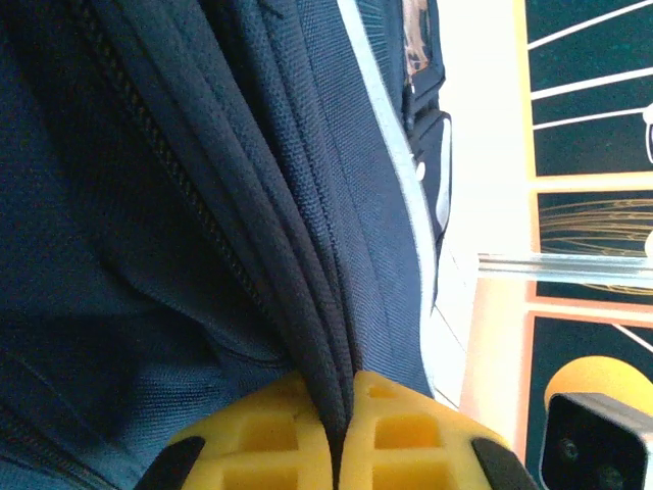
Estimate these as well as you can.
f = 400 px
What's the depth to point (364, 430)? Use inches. About 2.6 inches
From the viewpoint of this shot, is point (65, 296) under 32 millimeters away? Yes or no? No
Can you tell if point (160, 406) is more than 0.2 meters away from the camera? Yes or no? No
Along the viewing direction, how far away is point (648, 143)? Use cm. About 51.5 centimeters
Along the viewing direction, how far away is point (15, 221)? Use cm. About 6.8 centimeters
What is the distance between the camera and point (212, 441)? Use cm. About 6.3 centimeters
